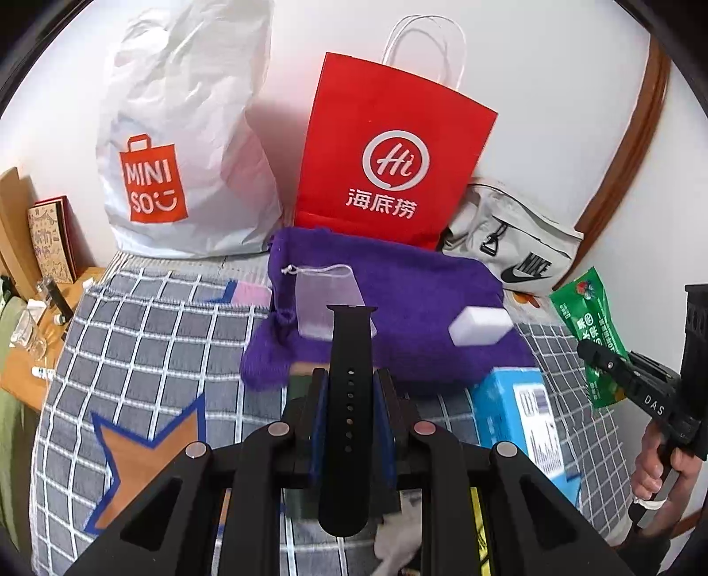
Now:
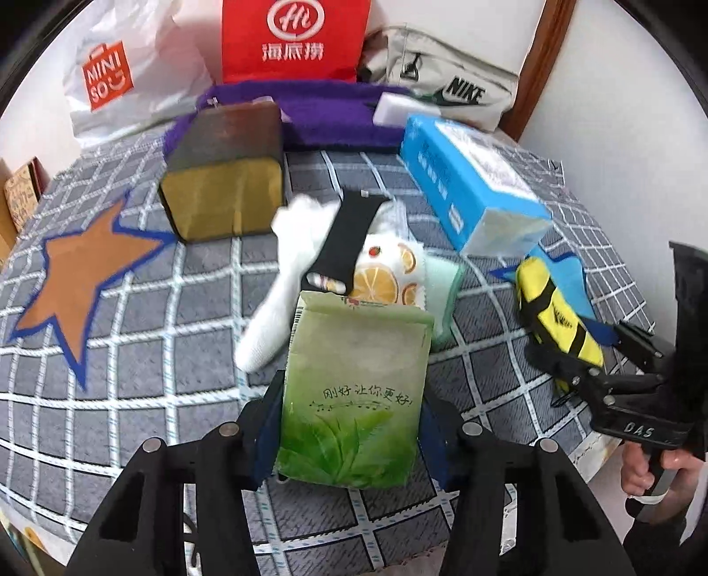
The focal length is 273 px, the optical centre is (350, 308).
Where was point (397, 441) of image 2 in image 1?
out of view
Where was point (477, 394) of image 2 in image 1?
out of view
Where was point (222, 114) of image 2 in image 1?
hidden
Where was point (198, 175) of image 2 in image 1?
hidden
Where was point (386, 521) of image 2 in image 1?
out of view
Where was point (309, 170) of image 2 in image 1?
hidden
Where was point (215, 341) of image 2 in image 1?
out of view
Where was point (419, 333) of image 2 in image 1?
out of view
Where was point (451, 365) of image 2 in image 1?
out of view
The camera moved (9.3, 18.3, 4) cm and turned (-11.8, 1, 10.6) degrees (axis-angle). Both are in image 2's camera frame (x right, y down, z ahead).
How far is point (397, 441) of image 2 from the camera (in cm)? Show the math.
In image 1: out of view, so can't triangulate
Estimated depth ≈ 9.2 cm
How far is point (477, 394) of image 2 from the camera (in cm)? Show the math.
In image 1: out of view, so can't triangulate
Estimated depth ≈ 14.5 cm
